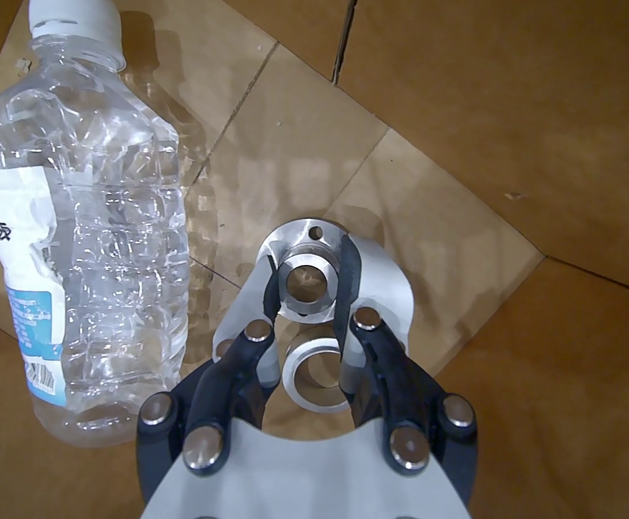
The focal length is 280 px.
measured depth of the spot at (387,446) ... 6.5 cm
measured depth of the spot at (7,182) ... 9.0 cm
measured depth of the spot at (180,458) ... 6.4 cm
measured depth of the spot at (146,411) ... 7.0 cm
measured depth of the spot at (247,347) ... 8.6 cm
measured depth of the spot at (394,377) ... 7.5 cm
